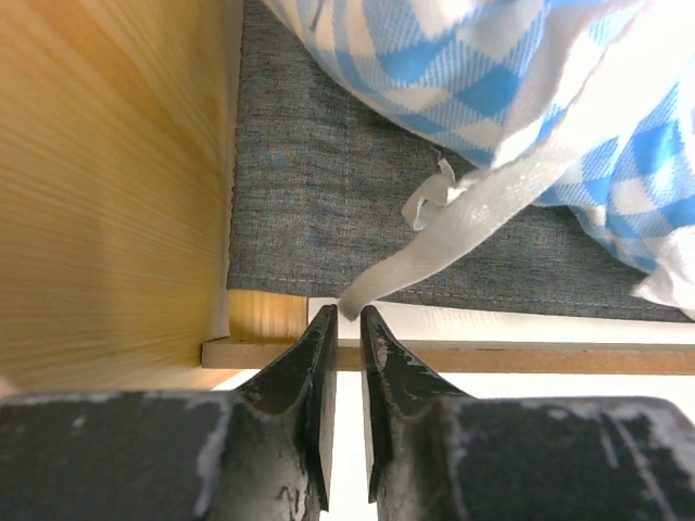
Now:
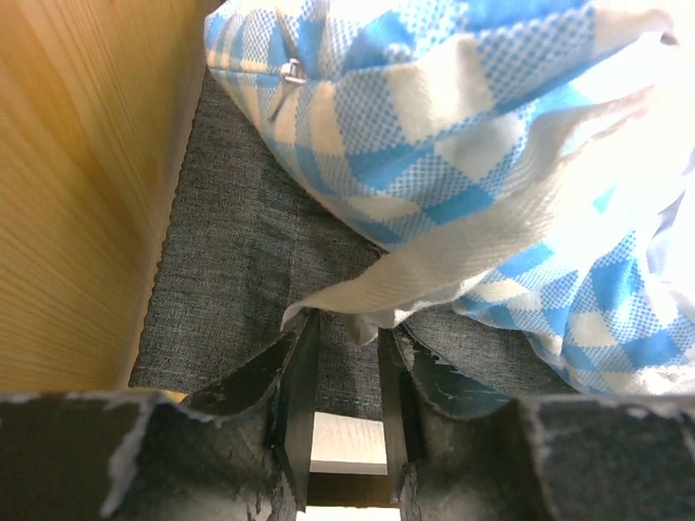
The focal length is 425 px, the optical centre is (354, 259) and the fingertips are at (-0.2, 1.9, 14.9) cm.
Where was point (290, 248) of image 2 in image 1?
[343, 160]
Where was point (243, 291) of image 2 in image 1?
[305, 204]
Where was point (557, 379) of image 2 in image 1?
[608, 261]
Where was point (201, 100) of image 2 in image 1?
[245, 25]
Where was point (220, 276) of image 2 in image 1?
[285, 193]
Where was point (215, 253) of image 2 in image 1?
[277, 173]
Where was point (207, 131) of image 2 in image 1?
[255, 58]
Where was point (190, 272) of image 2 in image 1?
[259, 193]
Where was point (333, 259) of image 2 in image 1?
[384, 166]
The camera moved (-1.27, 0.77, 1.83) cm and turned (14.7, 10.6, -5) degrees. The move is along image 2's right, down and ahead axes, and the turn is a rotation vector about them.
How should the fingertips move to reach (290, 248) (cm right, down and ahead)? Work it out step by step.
In image 1: (343, 160)
Lens distortion: small
Without the rotation = (343, 160) rotated by (-14.7, -10.6, 5) degrees = (268, 266)
Shift in x = 268 − 290 = -22 px
Pixels from centre = 268 − 354 = -86 px
Depth = (focal length × move right − pixels from centre × move ahead) / shift = (425 × (-1.27) − (-86) × 1.83) / (-22) = (-539.75 − (-157.38)) / (-22) = -382.37 / (-22) = 17.4 cm
Right of the camera = (x − centre x) × depth / focal length = (290 − 354) × 17.4 / 425 = -2.6 cm
Down from the camera = (y − centre y) × depth / focal length = (248 − 259) × 17.4 / 425 = -0.5 cm
Offset = (right, down, depth) − fingertips = (-2.6, -0.5, 17.4) − (-0.2, 1.9, 14.9) = (-2.4, -2.4, 2.5) cm
Between the fingers? no
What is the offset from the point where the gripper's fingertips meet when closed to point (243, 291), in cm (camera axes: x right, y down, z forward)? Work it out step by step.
In image 1: (305, 204)
Lens distortion: small
Without the rotation = (305, 204) rotated by (-14.7, -10.6, 5) degrees = (223, 306)
Shift in x = 223 − 243 = -20 px
Pixels from centre = 223 − 354 = -131 px
Depth = (focal length × move right − pixels from centre × move ahead) / shift = (425 × (-1.27) − (-131) × 1.83) / (-20) = (-539.75 − (-239.73)) / (-20) = -300.02 / (-20) = 15.0 cm
Right of the camera = (x − centre x) × depth / focal length = (243 − 354) × 15.0 / 425 = -3.9 cm
Down from the camera = (y − centre y) × depth / focal length = (291 − 259) × 15.0 / 425 = 1.1 cm
Offset = (right, down, depth) − fingertips = (-3.9, 1.1, 15.0) − (-0.2, 1.9, 14.9) = (-3.7, -0.8, 0.1) cm
Between the fingers? maybe
